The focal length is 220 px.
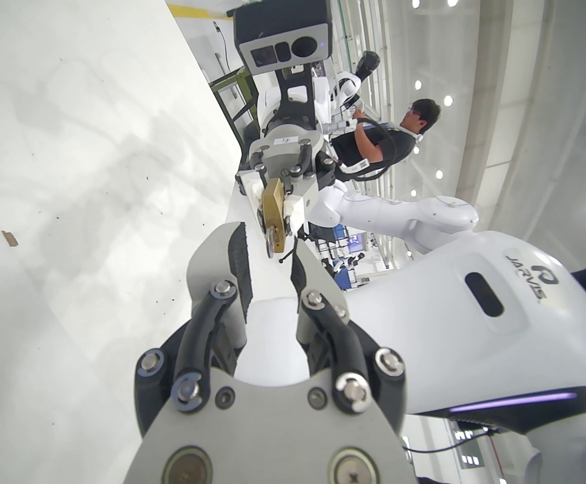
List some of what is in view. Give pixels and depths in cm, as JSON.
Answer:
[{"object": "key", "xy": [272, 240], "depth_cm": 15.0}, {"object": "brass padlock", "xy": [272, 201], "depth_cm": 14.0}]

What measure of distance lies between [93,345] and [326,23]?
311mm

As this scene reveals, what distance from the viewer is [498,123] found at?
2764mm

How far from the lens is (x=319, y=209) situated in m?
0.541

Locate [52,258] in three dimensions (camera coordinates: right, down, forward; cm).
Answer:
(-19.1, 1.2, 17.4)

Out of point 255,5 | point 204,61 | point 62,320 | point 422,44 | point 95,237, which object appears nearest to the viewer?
point 255,5

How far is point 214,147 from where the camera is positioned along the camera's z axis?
0.502 metres

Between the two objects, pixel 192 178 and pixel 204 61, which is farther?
pixel 204 61

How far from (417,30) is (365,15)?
3.292 feet

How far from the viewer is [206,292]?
0.304ft

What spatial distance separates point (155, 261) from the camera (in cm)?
28.1

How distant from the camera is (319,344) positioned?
0.262 feet

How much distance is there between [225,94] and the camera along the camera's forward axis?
2156 millimetres

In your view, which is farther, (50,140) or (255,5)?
(50,140)

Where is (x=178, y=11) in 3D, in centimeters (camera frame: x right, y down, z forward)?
(-87.4, -207.8, 177.4)

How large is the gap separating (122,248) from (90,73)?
21.4cm

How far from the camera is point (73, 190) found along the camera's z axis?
202 mm

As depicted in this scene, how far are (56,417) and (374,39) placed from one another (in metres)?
5.889
